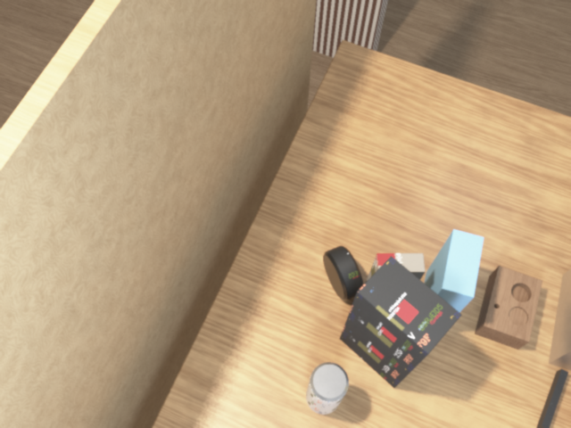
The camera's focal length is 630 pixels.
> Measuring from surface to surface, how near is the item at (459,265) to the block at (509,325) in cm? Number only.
5.1
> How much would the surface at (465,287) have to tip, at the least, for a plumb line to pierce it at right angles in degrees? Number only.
0
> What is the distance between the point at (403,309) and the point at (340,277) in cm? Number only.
20.2
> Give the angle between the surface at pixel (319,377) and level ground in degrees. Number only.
0
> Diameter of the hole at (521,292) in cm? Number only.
3.2
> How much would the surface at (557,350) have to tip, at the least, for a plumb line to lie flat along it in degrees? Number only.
0
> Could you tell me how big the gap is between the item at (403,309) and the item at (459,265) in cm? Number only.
3.7
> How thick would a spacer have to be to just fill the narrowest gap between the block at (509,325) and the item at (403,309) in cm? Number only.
9.8
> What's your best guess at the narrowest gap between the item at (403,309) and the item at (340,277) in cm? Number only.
1.8
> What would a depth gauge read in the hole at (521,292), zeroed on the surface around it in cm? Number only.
1.5
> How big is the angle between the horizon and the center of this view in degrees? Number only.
65
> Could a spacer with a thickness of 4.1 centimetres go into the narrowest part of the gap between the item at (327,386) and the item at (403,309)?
Yes.
